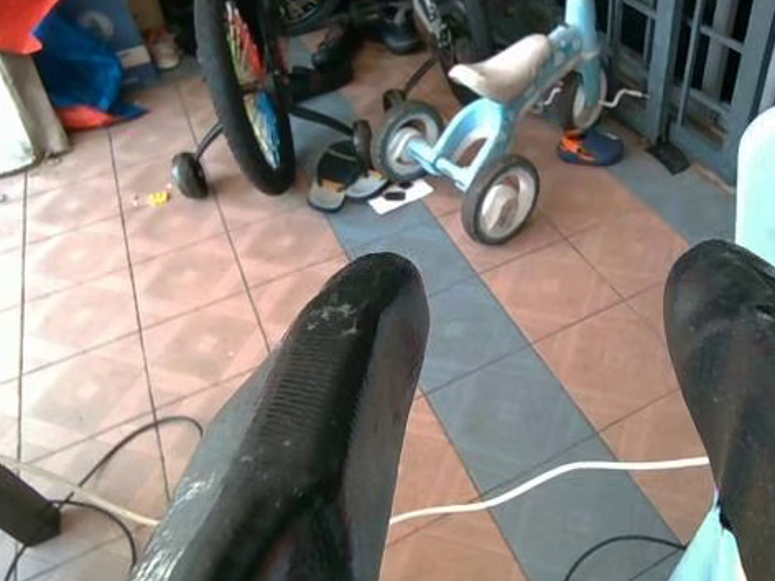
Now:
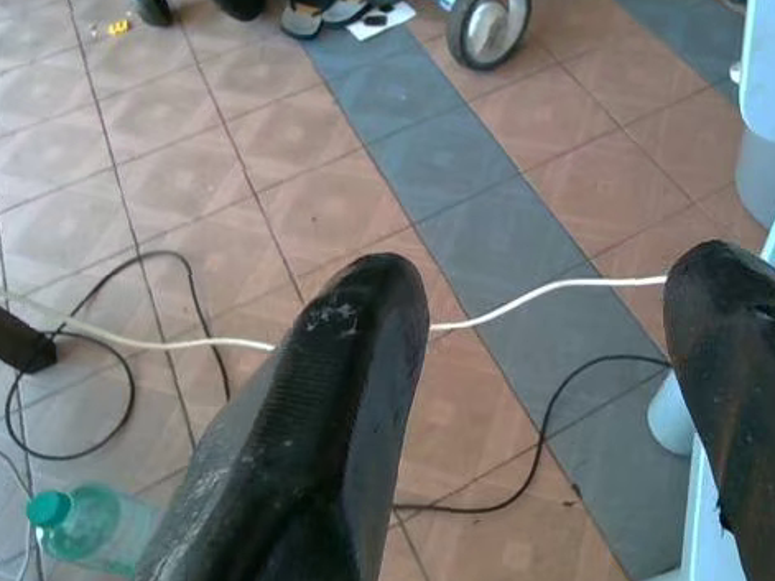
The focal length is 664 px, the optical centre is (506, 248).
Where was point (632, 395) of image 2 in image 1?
[645, 579]
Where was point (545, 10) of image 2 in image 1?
[552, 189]
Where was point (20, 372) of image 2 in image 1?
[22, 545]
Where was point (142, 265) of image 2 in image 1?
[157, 431]
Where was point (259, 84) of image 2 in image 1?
[283, 254]
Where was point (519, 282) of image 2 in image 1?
[528, 455]
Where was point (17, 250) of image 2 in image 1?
[35, 414]
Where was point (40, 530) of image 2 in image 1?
out of view
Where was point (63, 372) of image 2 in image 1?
[65, 545]
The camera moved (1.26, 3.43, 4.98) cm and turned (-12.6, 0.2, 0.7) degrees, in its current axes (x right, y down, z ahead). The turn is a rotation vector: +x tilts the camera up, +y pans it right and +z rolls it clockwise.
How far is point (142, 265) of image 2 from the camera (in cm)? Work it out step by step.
Same point in image 1: (157, 431)
Lens distortion: small
With the camera's turn undone = (157, 431) rotated by (12.6, -0.2, -0.7) degrees = (168, 285)
Parallax in x = 168 - 142 = 26 px
Pixels from centre = 168 - 506 = -338 px
Depth = (focal length * move right - pixels from centre * move ahead) / parallax = (664 * 1.26 - (-338) * 4.98) / 26 = (836.64 - (-1683.24)) / 26 = 2519.88 / 26 = 96.9 cm
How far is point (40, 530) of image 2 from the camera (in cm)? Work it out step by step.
Same point in image 1: out of view, so can't triangulate
Depth: about 60.6 cm
